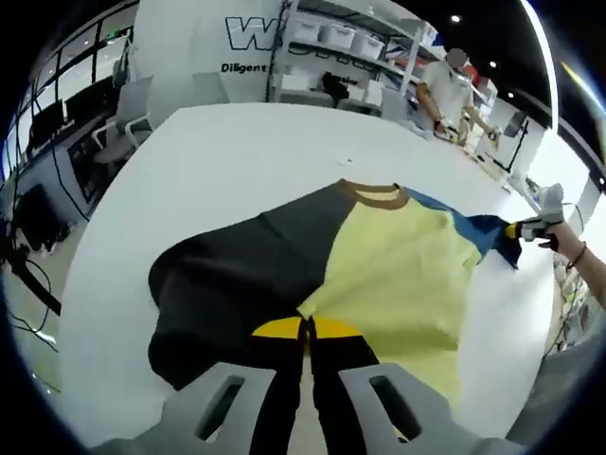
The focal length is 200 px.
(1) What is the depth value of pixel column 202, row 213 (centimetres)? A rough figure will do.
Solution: approx. 22 cm
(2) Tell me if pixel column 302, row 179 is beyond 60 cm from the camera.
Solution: no
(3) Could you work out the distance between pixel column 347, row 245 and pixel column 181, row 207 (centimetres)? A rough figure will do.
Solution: approx. 21 cm
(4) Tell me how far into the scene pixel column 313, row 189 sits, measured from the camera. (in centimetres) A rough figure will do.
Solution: approx. 30 cm
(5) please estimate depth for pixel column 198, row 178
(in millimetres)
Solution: approx. 271 mm
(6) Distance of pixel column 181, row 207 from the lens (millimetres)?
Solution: approx. 222 mm
